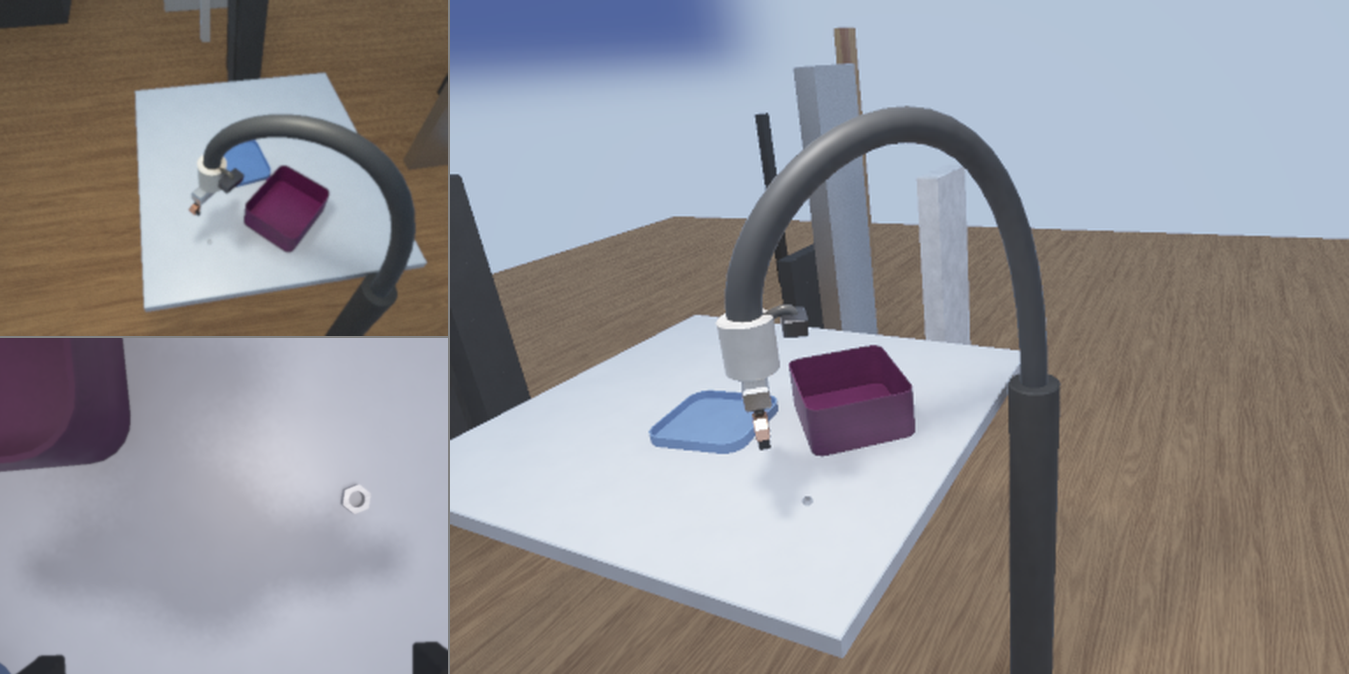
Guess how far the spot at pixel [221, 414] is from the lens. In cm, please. 22.6
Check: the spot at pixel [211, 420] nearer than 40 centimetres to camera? yes
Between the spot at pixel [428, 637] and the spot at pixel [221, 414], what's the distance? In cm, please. 15.8
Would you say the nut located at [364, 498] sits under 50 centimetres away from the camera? yes
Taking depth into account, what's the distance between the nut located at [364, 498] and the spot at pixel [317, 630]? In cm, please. 7.2
